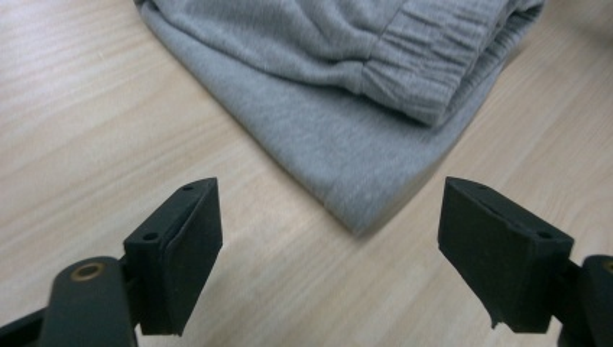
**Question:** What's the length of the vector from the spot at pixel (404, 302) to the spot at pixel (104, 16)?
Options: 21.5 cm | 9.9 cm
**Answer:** 21.5 cm

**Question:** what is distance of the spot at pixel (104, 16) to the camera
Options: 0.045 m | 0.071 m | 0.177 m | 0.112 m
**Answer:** 0.177 m

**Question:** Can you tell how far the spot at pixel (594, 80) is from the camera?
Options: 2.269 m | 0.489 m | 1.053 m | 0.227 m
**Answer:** 0.227 m

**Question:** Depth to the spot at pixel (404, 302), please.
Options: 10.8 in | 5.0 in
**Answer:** 5.0 in

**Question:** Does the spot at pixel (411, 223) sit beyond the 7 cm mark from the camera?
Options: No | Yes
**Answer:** Yes

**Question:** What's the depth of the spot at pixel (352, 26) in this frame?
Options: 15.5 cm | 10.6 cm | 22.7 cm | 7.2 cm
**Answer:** 15.5 cm

